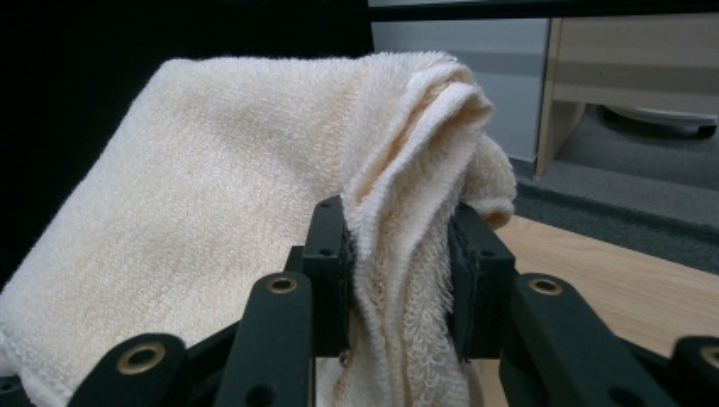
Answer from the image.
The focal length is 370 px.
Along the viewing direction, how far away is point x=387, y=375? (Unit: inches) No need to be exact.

Looks like 3 inches.

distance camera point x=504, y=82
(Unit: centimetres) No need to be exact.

It's 130 centimetres away.

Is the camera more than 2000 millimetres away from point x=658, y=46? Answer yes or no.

No.

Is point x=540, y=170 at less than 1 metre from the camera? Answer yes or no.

No.

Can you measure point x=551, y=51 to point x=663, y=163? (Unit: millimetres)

Around 654 millimetres.

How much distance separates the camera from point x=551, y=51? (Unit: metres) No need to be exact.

I'd estimate 1.18 metres.

